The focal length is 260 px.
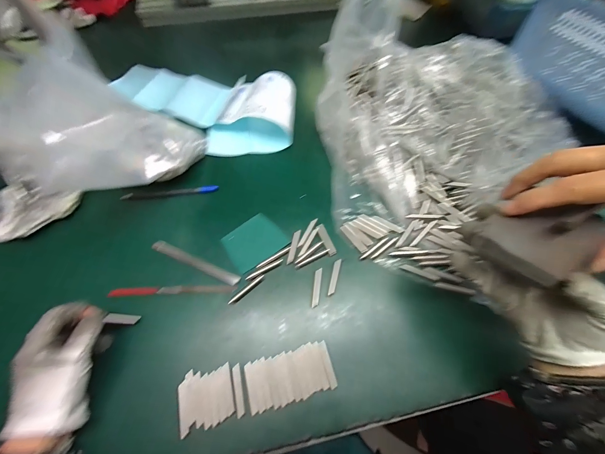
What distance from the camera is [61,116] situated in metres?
0.289

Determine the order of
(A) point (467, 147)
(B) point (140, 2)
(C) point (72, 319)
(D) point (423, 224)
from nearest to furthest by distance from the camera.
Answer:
(C) point (72, 319) → (D) point (423, 224) → (A) point (467, 147) → (B) point (140, 2)

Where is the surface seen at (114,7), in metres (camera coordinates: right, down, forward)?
(-0.505, -0.590, 0.689)

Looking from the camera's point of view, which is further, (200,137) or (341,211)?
(200,137)

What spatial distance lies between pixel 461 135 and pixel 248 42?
64.9 centimetres

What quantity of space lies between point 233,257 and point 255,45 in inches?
27.15

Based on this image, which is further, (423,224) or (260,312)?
(423,224)

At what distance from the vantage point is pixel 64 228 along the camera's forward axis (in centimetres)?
38.7

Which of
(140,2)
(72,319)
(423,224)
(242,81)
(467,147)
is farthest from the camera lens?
(140,2)

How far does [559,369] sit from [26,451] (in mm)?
474

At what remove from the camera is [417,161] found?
40.0 centimetres

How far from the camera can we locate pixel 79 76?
31.0cm

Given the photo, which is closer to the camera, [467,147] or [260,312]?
[260,312]

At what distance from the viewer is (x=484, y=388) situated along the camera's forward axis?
288 millimetres

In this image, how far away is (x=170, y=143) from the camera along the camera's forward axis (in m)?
0.369

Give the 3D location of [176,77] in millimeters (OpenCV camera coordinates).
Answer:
(-255, -302, 517)

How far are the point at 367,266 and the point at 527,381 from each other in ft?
0.634

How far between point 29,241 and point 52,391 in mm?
248

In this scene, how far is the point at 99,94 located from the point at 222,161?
0.587 ft

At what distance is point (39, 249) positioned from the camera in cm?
37.2

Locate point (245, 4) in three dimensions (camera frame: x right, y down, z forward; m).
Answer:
(-0.150, -0.591, 0.680)

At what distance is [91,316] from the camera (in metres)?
0.279

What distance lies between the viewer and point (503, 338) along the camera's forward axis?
0.982 ft
